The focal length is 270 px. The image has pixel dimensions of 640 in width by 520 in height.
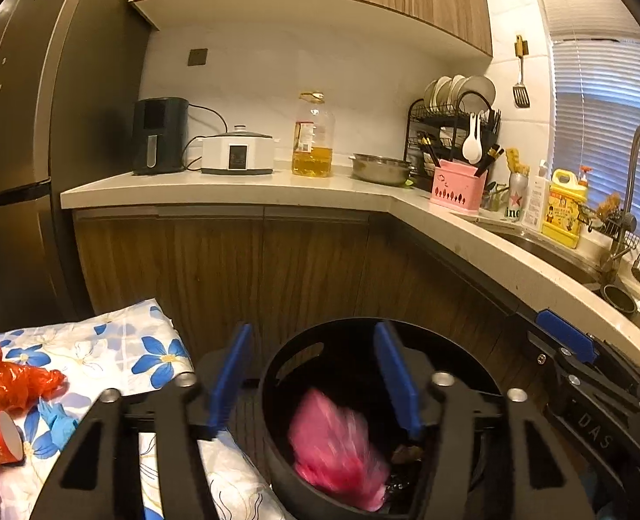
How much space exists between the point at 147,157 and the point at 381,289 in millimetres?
909

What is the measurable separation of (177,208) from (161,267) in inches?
7.13

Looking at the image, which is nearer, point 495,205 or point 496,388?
point 496,388

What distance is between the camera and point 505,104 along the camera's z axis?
777 mm

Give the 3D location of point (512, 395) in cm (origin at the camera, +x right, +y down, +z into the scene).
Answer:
(6.6, 4.6, 6.5)

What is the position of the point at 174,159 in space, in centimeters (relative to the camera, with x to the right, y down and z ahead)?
(-53.8, -37.6, 84.4)

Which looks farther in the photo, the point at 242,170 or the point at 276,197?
the point at 242,170

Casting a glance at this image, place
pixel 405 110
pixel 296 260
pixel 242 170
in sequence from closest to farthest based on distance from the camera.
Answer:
pixel 296 260 < pixel 242 170 < pixel 405 110

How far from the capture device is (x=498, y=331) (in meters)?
0.354

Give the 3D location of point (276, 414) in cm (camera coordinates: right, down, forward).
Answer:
(-4.0, 14.7, 22.3)

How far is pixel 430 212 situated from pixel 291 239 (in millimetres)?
367

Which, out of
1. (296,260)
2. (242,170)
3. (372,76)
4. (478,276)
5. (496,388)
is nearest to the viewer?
(496,388)

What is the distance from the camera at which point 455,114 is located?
83.7 centimetres

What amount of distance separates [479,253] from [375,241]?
40.1 centimetres

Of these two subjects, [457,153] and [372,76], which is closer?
[457,153]

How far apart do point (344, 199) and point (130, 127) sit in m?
1.003

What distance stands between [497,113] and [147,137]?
136.4 cm

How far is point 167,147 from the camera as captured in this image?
801mm

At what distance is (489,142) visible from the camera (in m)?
0.859

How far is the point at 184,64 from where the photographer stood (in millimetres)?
853

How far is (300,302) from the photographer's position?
803 millimetres

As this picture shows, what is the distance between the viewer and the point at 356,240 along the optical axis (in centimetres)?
76.1

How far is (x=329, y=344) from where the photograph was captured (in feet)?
0.960
